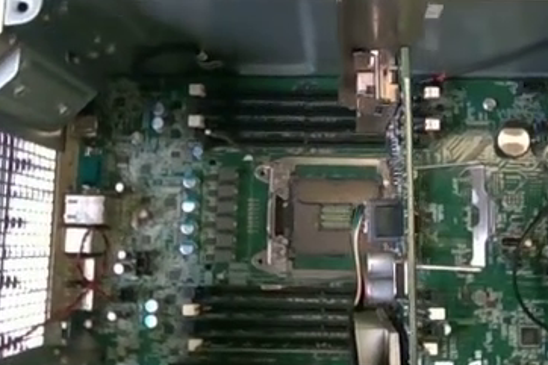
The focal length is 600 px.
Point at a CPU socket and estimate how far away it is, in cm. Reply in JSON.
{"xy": [317, 194], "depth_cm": 37.8}
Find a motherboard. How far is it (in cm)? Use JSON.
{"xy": [242, 191], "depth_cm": 38.0}
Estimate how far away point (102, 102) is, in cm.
38.6
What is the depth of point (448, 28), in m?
0.298
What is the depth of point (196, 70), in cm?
38.0
